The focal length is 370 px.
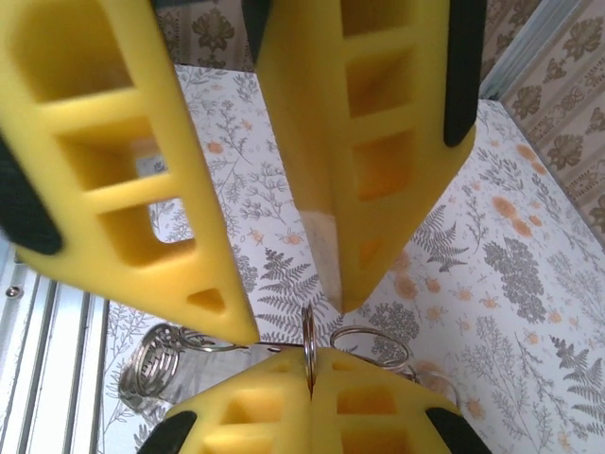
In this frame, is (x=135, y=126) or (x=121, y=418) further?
(x=121, y=418)

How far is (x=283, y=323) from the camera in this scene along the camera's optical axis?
37.8 centimetres

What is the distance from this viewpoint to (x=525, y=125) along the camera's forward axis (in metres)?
0.76

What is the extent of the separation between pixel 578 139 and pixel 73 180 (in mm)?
822

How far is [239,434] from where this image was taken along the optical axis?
5.8cm

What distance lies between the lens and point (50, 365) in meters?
0.31

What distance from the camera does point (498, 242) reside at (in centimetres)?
52.7

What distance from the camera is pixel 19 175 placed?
44 millimetres

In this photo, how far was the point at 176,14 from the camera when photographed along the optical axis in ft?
1.90

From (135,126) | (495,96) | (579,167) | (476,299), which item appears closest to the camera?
(135,126)

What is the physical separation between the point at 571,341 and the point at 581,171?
352 mm

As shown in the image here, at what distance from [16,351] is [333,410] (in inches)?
13.94

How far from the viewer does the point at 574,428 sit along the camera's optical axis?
0.39 meters

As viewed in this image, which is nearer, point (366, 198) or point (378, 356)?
point (366, 198)

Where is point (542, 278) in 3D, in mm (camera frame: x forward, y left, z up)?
(510, -330, -72)

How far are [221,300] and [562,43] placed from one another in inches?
34.29

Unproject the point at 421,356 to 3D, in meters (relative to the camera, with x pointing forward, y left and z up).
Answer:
(0.398, -0.125, -0.140)
